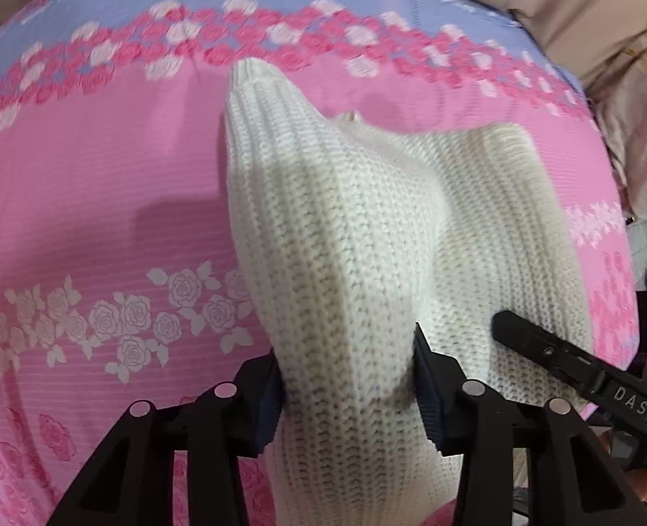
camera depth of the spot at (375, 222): 104 mm
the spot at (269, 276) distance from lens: 103 mm
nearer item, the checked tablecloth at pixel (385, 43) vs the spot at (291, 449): not in view
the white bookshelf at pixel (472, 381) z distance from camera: not visible
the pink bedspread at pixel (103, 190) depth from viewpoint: 176 mm
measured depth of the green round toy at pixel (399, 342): no green round toy visible
